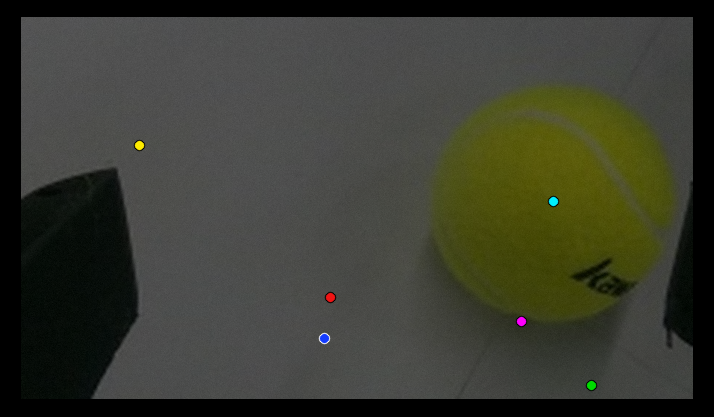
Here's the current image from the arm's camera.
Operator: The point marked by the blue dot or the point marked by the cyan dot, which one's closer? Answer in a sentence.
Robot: When the point marked by the cyan dot and the point marked by the blue dot are compared by distance to the camera, the closer is the point marked by the cyan dot.
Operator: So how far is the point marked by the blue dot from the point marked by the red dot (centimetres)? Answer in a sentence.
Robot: Going straight from the point marked by the blue dot to the point marked by the red dot covers 1.4cm.
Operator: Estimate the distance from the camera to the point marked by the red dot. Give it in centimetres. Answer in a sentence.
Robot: In this image, the depth of the point marked by the red dot is roughly 19.7cm.
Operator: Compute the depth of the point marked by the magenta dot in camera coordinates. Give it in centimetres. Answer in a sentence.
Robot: From where the picture was taken, the point marked by the magenta dot is about 20.1cm away.
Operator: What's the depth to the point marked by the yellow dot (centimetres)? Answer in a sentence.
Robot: Seen from the camera, the point marked by the yellow dot lies at a depth of 21.6cm.
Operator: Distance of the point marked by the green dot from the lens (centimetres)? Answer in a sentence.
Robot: The range from the camera to the point marked by the green dot is 19.3cm.
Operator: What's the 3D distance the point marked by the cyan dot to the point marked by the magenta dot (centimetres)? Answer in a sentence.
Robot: A straight line from the point marked by the cyan dot to the point marked by the magenta dot would be 6.1cm long.
